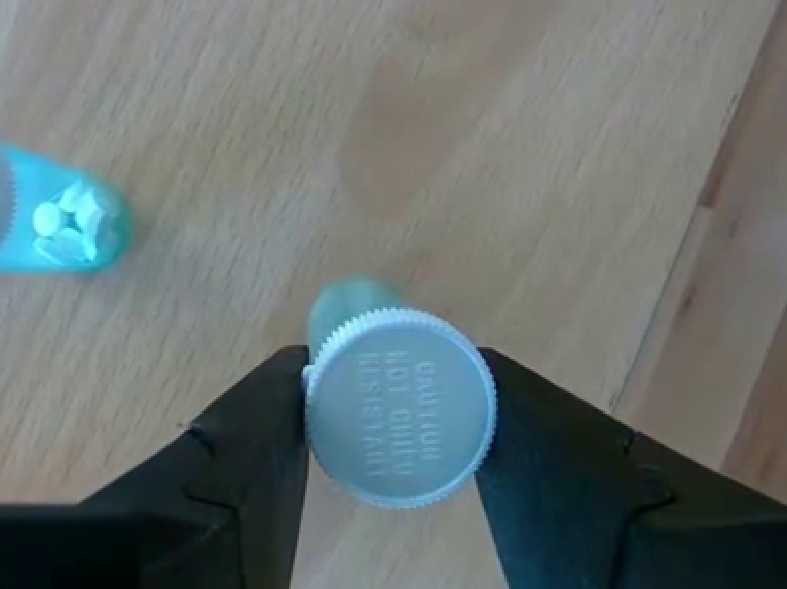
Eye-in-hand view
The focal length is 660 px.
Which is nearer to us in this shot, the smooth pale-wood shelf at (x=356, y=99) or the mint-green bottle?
mint-green bottle
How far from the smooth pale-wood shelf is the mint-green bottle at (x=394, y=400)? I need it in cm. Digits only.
8.2
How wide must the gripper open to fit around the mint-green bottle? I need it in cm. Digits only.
2.8
